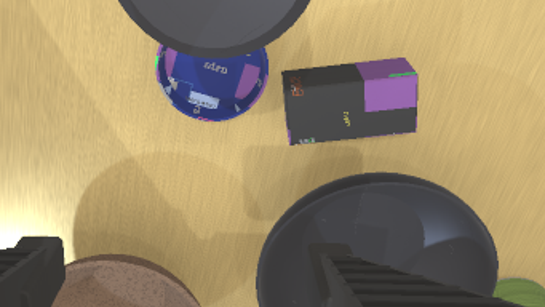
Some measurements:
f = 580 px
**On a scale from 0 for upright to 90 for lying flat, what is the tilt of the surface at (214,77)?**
90°

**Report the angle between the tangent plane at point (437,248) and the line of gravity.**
58°

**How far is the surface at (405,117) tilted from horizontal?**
0°

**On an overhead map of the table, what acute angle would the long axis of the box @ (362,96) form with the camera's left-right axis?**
5°

